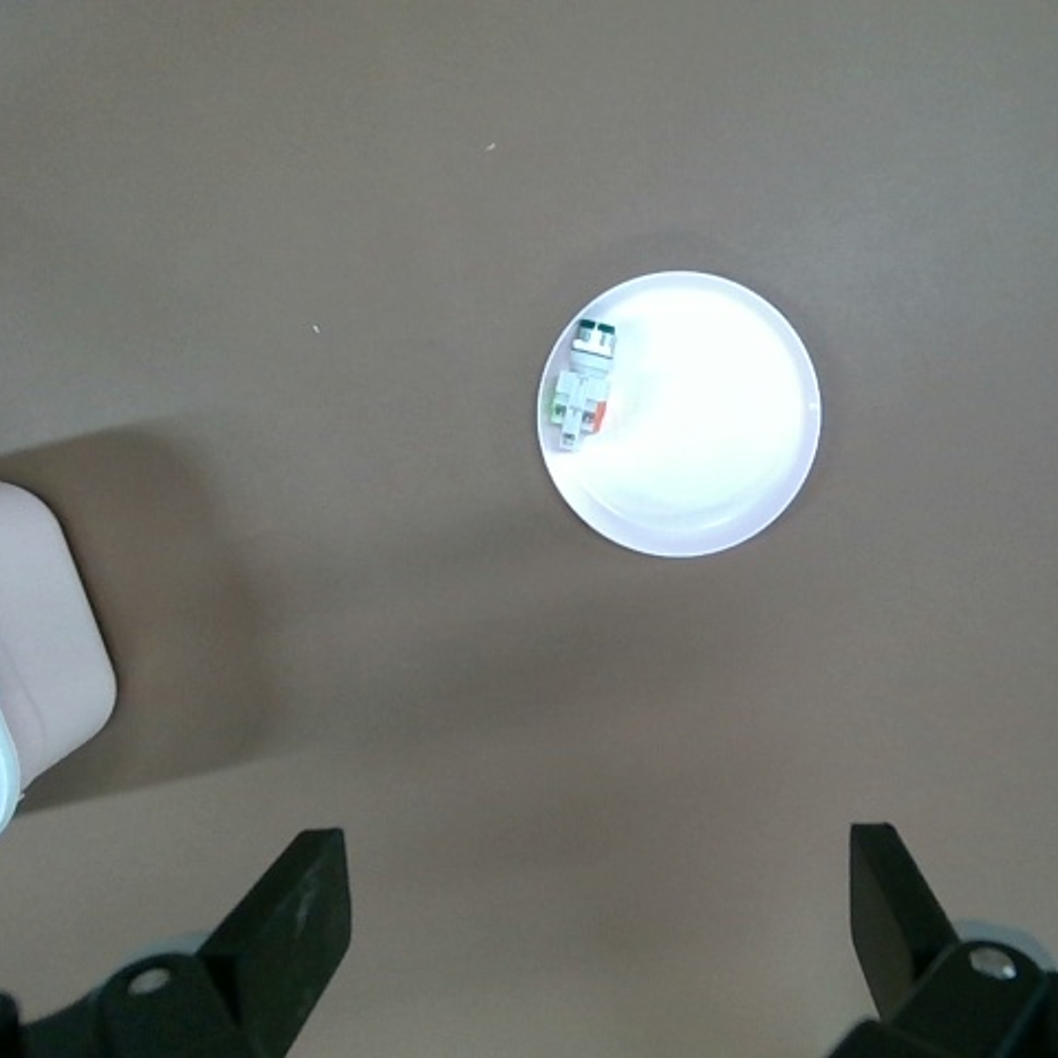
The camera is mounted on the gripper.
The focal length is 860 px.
If the image is split into two equal columns numbered 0 and 1 from the right, which holds the pink plate at (715, 455), column 0 or column 1?
column 0
Which way should the wrist camera pan, left or right, to bring the pink plate at (715, 455) to the middle of the image?
right
Which half of the frame is the worse place to drop a tool that must not touch the part of the box at (12, 640), left or right?
left
